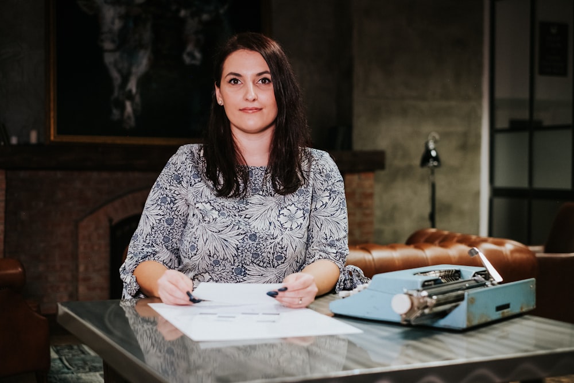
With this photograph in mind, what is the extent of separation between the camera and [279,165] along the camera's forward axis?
191 centimetres

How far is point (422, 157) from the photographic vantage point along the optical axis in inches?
254

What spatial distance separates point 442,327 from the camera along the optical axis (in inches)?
49.5

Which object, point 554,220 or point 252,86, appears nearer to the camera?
point 252,86

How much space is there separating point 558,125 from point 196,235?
6156mm

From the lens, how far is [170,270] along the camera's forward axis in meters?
1.54

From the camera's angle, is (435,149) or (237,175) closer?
(237,175)

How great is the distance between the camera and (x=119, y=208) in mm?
5988

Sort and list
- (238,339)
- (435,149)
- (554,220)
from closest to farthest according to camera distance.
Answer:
(238,339)
(554,220)
(435,149)

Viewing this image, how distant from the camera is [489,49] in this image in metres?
7.50

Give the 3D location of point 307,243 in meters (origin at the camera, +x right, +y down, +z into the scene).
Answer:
(0.06, 0.14, 1.89)

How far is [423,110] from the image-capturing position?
7059 millimetres

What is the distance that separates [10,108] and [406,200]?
3860 mm

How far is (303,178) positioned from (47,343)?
7.75 feet

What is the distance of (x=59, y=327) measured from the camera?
5.61 meters

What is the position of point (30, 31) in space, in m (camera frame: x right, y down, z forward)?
(-2.20, -1.37, 5.84)

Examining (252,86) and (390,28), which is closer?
(252,86)

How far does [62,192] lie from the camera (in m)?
5.80

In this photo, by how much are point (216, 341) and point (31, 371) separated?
2785mm

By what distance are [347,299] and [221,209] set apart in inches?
22.4

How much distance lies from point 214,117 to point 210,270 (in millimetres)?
464

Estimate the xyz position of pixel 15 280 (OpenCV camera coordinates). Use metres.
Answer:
(-1.35, 0.44, 3.39)

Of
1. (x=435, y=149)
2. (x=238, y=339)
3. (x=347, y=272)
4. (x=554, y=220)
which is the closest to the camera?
(x=238, y=339)
